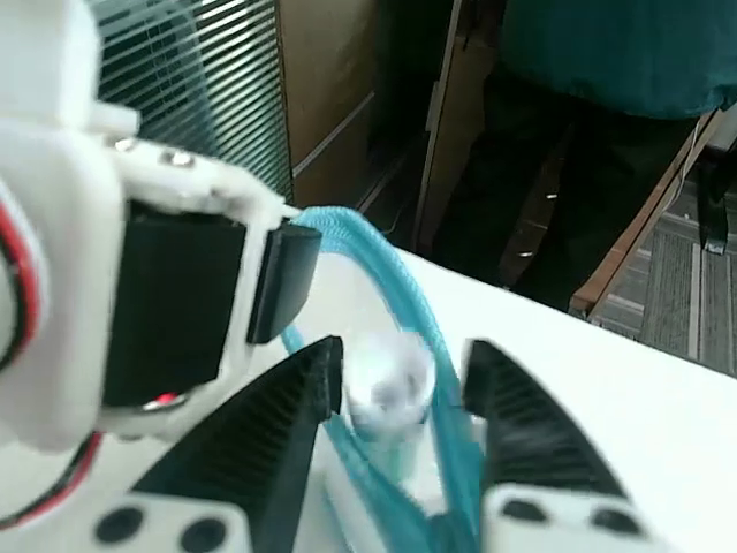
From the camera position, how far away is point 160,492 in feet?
0.268

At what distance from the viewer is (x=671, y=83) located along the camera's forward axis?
0.728m

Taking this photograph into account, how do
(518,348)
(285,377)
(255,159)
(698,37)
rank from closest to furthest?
(285,377) → (518,348) → (698,37) → (255,159)

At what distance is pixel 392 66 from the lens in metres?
1.409

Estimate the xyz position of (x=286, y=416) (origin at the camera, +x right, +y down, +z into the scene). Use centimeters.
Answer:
(-1.8, 2.7, 10.1)

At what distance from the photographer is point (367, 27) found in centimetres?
121.1

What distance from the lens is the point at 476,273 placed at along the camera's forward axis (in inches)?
44.13

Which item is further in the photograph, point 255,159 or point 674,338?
point 674,338

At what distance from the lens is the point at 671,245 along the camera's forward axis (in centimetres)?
174.7

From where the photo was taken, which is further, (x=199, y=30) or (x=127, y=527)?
(x=199, y=30)

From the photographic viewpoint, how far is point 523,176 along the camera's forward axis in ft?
3.145

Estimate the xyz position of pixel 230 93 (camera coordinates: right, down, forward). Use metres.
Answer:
(-0.262, -0.323, 0.919)

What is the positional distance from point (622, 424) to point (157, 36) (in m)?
0.762

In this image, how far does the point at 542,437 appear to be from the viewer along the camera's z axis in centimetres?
9.4

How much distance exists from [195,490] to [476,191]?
959mm

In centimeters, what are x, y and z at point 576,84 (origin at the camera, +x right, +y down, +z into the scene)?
(30.1, -29.4, 79.6)

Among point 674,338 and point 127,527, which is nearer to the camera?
point 127,527

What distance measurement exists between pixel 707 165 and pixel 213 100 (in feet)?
6.120

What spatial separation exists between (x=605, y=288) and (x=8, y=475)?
121.6 centimetres

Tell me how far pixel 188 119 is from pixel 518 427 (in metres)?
0.882

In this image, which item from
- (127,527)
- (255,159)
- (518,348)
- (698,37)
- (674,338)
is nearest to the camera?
(127,527)

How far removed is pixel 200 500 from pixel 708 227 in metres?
2.079

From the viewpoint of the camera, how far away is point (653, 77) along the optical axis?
730mm
